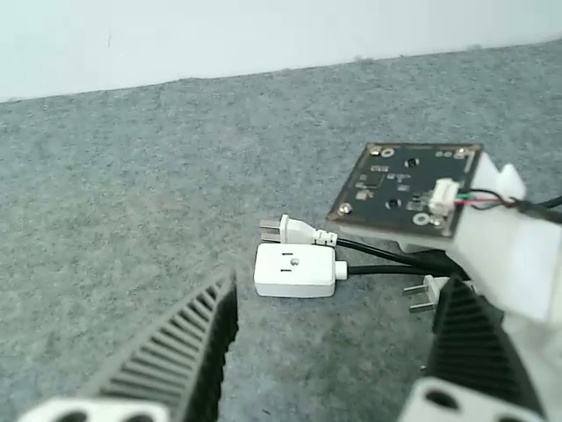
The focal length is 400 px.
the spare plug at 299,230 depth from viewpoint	0.26 m
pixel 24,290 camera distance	0.28 m
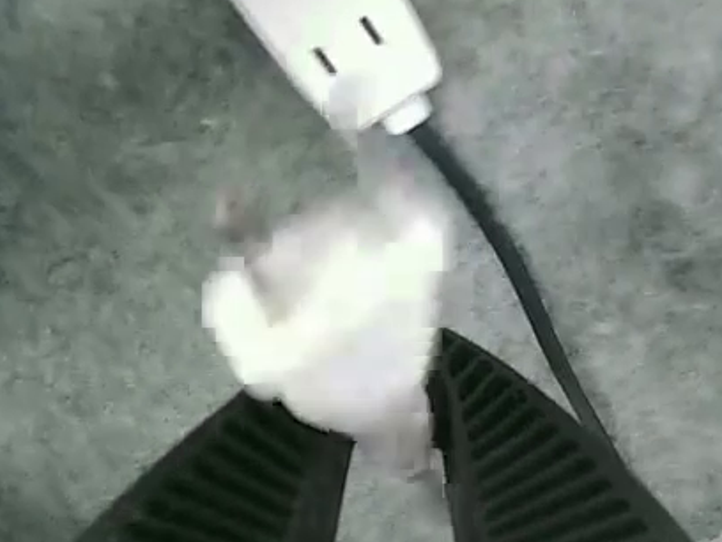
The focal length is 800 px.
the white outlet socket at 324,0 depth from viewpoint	0.16 m
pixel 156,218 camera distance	0.20 m
